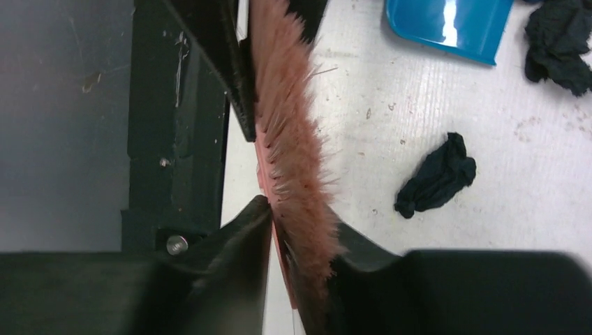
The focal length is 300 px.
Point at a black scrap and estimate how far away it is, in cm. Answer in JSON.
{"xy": [447, 172], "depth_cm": 29.1}
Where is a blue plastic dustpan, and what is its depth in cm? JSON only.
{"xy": [457, 26], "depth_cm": 28.7}
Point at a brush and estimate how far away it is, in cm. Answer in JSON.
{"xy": [274, 22], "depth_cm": 9.0}
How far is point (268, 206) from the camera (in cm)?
12.8
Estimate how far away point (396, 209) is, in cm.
30.6
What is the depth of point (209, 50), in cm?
10.0
